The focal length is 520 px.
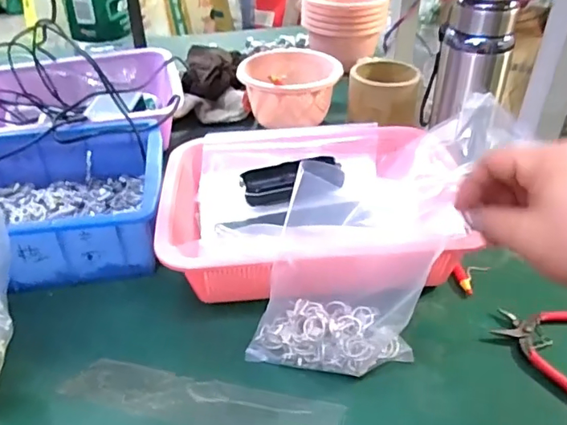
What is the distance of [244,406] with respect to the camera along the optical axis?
0.416 meters

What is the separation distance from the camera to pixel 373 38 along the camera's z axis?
35.98 inches

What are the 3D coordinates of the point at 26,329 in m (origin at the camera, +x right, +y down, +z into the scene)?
(-0.238, 0.109, 0.484)

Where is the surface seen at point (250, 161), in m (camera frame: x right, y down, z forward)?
(-0.037, -0.057, 0.579)

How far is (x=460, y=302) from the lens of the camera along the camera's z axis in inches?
19.65

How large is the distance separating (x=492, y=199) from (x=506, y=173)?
0.027m

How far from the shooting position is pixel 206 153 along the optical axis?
601 millimetres

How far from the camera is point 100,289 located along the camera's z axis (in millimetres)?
532

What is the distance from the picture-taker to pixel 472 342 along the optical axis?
1.512 feet

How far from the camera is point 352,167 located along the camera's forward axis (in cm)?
60.7

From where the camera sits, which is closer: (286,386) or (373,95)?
(286,386)

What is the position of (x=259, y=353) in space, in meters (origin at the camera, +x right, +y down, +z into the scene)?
(-0.021, 0.122, 0.452)

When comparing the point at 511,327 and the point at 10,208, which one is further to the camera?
the point at 10,208

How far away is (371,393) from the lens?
0.418 metres

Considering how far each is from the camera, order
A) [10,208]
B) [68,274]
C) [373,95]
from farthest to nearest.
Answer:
[373,95] > [10,208] > [68,274]

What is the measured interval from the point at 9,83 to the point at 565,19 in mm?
745

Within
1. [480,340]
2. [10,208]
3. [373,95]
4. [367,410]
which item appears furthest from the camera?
[373,95]

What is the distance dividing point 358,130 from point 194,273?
273 mm

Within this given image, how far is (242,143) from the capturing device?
1.987 ft

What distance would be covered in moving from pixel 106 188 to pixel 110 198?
0.022m

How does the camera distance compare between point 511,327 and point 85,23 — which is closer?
point 511,327

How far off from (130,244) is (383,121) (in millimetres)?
382

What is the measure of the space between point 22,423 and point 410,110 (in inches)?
22.07
